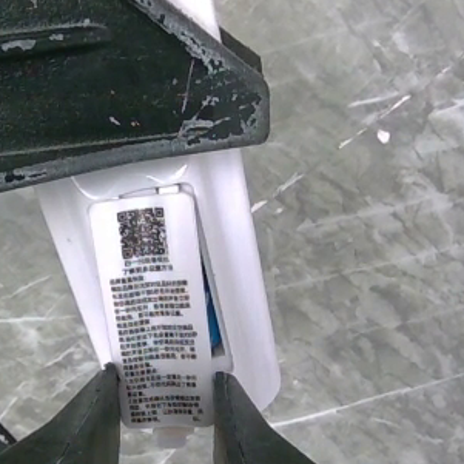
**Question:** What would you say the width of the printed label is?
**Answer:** ~2.3 centimeters

